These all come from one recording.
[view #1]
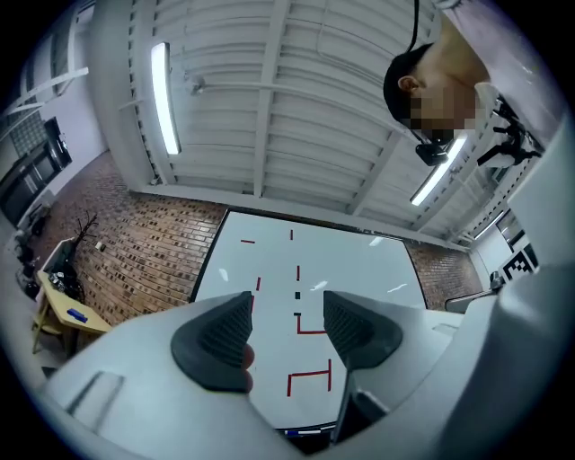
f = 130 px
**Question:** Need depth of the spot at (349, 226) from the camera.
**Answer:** 185.4 centimeters

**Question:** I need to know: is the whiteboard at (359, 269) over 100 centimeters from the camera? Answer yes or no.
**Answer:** No

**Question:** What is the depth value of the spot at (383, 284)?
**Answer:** 56.9 centimeters

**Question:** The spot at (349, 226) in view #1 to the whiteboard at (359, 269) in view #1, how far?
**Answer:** 137.9 centimeters

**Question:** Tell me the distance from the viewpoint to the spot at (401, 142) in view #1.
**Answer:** 112.1 centimeters

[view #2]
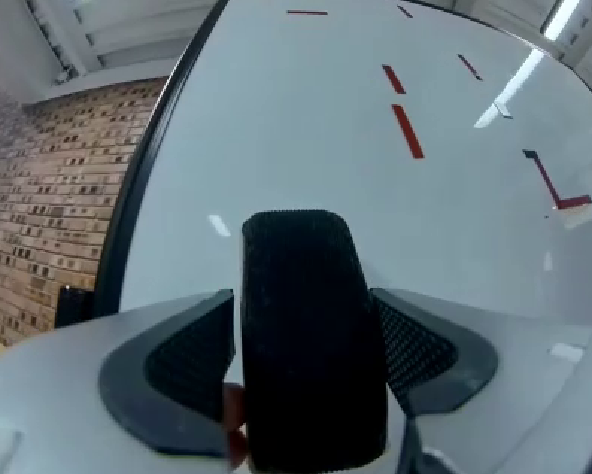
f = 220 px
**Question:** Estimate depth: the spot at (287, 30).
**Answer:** 21.1 centimeters

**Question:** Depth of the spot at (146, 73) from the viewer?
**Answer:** 114.2 centimeters

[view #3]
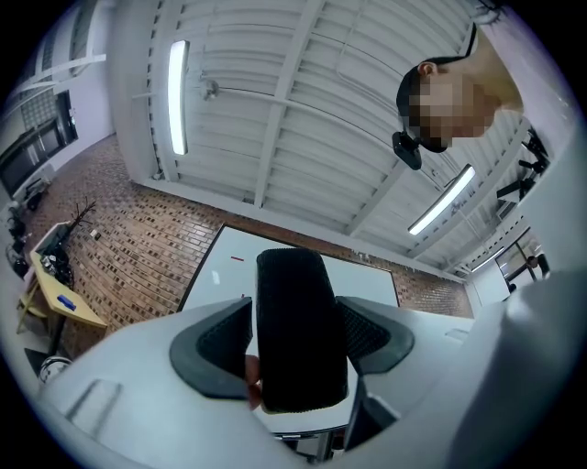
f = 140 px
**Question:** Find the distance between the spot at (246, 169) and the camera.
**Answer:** 171.0 centimeters

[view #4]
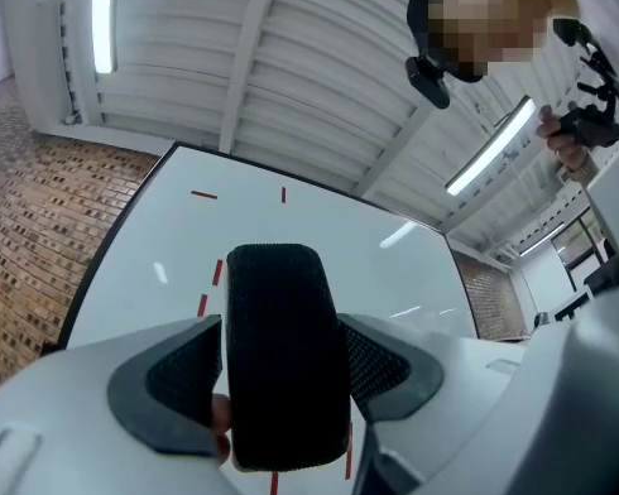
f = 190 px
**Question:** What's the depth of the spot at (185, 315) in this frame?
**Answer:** 26.5 centimeters

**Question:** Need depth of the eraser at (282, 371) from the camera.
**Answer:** 8.9 centimeters

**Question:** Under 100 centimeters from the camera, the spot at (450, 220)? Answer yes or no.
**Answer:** No

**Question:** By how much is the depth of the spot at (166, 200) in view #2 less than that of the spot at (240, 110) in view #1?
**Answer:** 104.2 centimeters

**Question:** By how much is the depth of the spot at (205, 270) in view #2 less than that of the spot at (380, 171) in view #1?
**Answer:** 133.0 centimeters

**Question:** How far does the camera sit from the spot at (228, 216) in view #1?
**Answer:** 66.2 centimeters

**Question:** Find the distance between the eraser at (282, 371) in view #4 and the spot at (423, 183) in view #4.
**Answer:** 258.4 centimeters

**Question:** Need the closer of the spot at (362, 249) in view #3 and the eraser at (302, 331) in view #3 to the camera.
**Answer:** The eraser at (302, 331) in view #3

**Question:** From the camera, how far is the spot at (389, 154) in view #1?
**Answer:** 128.5 centimeters

